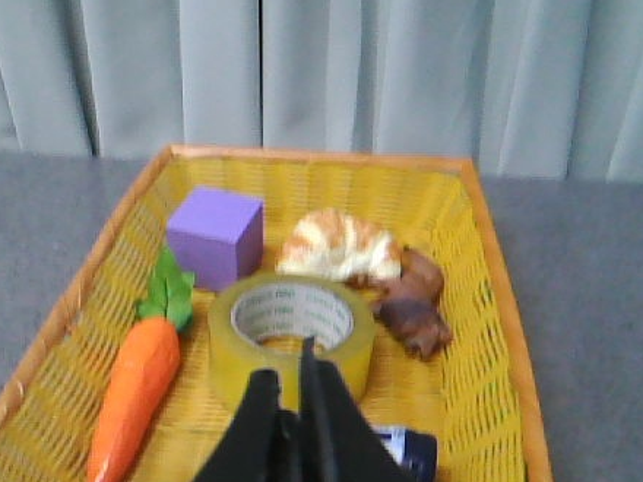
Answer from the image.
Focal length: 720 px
the yellow wicker basket located at [38, 374] depth (from camera): 42.0 centimeters.
farther of the toy carrot located at [133, 396] and the purple box located at [215, 235]: The purple box.
camera range to the croissant located at [338, 247]: 55.9 centimeters.
further back: the spot at [633, 468] or the spot at [459, 35]: The spot at [459, 35].
